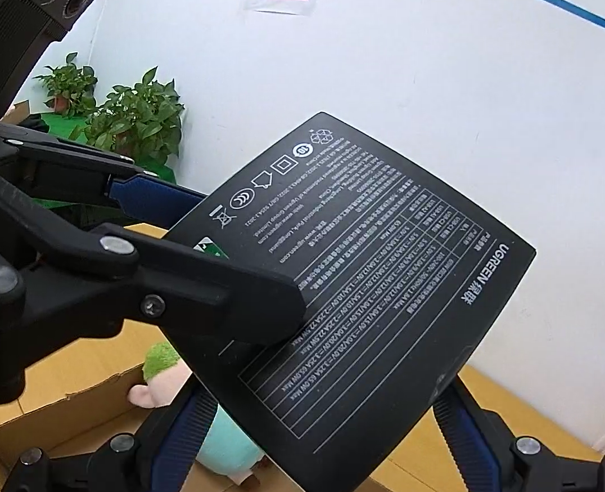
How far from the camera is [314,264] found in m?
0.100

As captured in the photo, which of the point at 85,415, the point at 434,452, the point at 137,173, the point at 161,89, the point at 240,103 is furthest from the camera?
the point at 161,89

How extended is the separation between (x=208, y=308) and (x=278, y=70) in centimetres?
99.6

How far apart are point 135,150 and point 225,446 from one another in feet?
3.530

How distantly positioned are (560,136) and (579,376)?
1.813ft

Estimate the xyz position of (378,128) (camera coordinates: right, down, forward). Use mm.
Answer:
(177, -286, 782)

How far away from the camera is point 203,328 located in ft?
0.232

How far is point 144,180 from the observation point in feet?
0.410

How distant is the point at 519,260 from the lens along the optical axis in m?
0.094

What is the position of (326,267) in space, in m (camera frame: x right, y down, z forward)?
(0.007, 0.006, 0.099)

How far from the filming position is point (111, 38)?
1.484 meters

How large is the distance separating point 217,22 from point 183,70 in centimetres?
23.9

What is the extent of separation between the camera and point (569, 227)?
56.2cm

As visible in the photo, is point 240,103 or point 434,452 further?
point 240,103

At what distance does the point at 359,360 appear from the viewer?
86 mm

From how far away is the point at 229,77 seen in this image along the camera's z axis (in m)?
1.026

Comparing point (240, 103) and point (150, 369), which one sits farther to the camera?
point (240, 103)

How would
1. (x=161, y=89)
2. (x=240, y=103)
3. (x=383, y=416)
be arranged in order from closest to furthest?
(x=383, y=416), (x=240, y=103), (x=161, y=89)

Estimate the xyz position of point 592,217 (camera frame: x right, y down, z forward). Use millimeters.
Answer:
(597, -77, 526)

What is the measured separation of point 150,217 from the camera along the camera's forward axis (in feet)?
0.431

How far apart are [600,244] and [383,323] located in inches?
29.14

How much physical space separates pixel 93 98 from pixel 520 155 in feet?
7.021

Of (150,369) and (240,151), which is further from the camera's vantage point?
(240,151)
